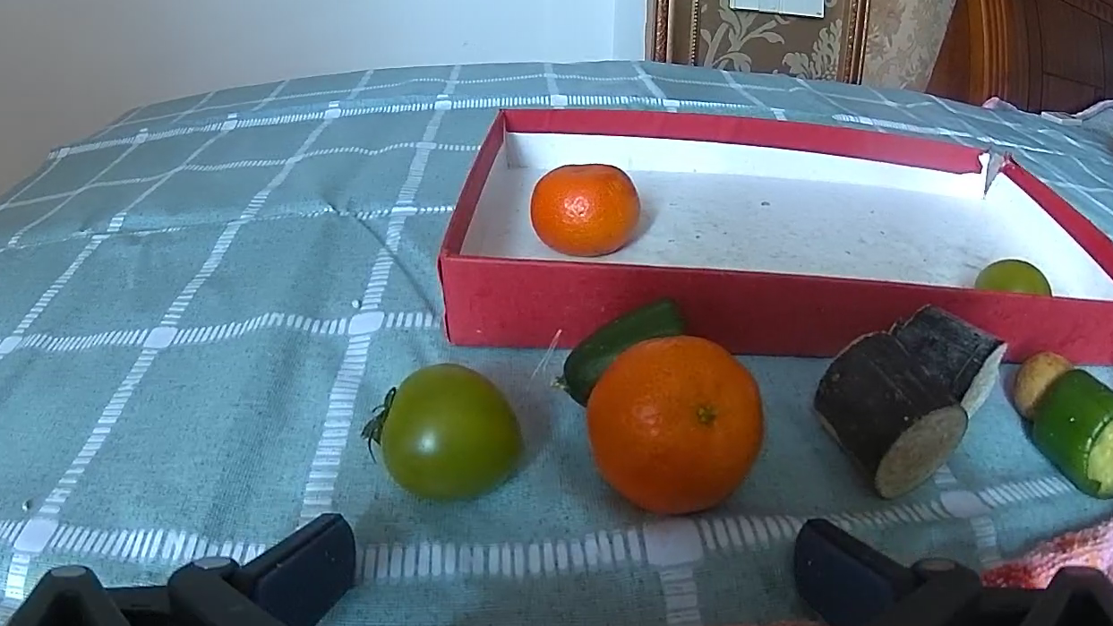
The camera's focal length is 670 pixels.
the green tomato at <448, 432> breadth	3.3cm.
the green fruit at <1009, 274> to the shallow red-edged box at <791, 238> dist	10.6cm.
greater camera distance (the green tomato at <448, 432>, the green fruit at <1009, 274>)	The green fruit.
